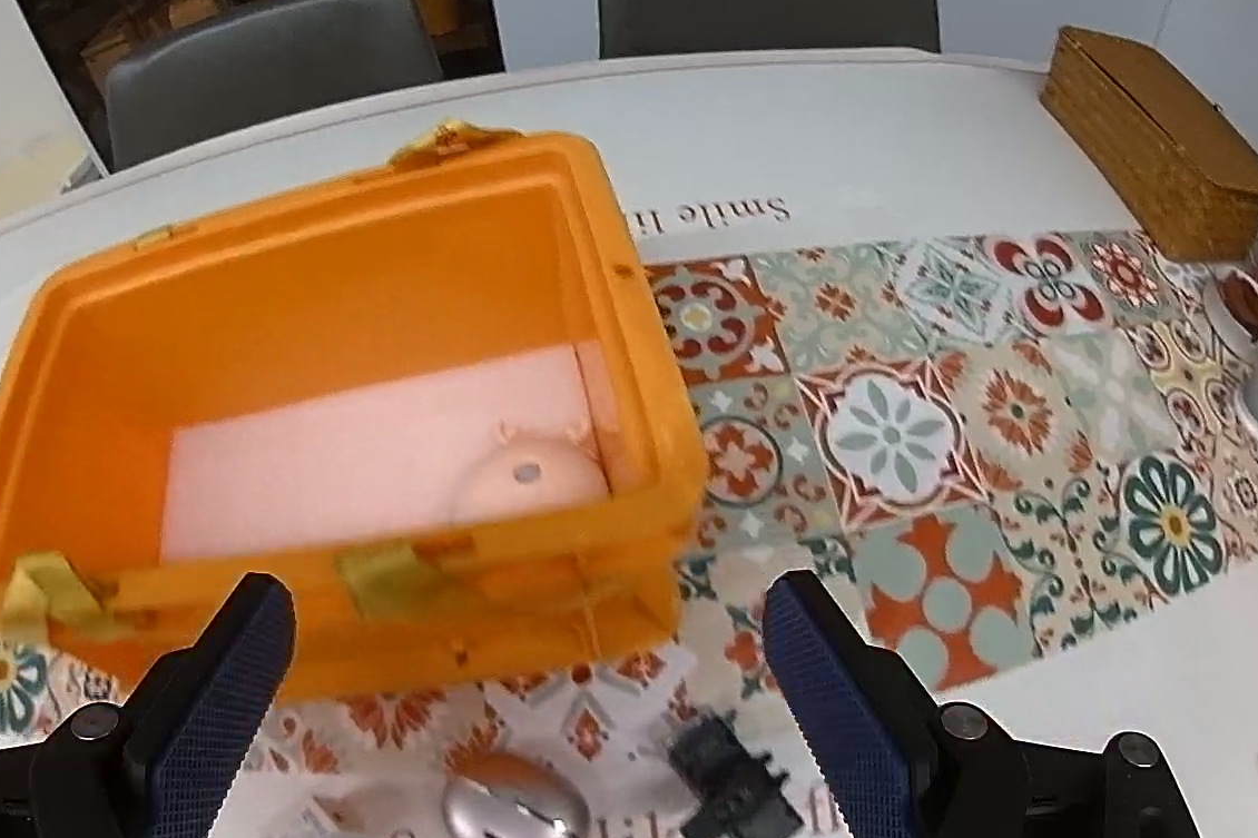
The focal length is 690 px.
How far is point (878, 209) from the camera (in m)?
0.447
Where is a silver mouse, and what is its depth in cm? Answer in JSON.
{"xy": [514, 818], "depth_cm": 23.6}
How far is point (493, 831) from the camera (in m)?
0.235
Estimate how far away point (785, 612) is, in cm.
10.3
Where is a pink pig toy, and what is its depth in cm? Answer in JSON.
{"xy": [532, 472], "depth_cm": 30.7}
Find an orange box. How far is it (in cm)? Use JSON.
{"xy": [471, 250], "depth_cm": 32.3}
